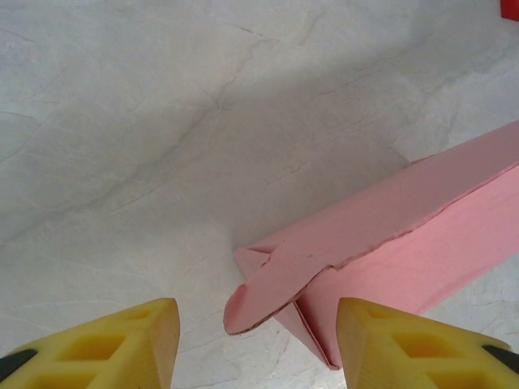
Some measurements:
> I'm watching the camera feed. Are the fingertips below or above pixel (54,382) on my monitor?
Above.
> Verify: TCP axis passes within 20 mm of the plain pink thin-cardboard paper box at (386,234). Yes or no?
No.
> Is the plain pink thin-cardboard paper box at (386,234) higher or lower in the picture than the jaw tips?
Higher.
